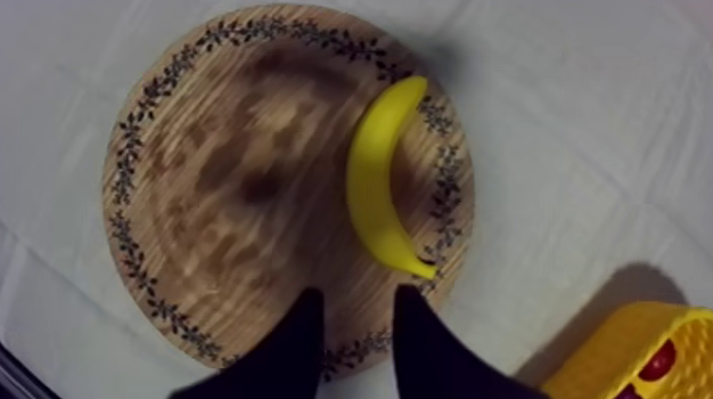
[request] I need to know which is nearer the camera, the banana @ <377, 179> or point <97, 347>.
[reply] The banana @ <377, 179>
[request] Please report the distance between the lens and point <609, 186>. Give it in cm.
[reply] 33.8 centimeters
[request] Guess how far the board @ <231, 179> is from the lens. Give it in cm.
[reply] 34.0 centimeters
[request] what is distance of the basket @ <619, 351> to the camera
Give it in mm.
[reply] 279 millimeters
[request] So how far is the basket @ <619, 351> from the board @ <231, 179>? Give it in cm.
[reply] 33.0 centimeters
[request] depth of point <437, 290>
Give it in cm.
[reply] 33.1 centimeters
